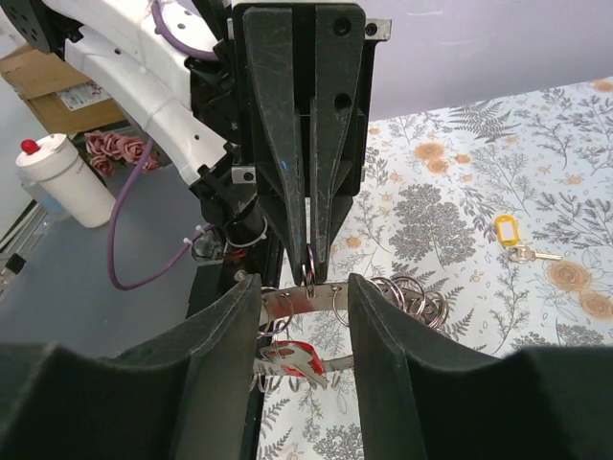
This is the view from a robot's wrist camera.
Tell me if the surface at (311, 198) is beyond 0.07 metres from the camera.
yes
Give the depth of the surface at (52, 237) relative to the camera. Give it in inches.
about 28.6 inches
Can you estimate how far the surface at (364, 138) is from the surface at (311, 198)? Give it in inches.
about 2.6 inches
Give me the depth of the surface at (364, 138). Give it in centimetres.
about 21.2 centimetres
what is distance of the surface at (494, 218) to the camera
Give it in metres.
about 0.480 metres
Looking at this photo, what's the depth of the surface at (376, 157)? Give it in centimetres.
about 62.7 centimetres
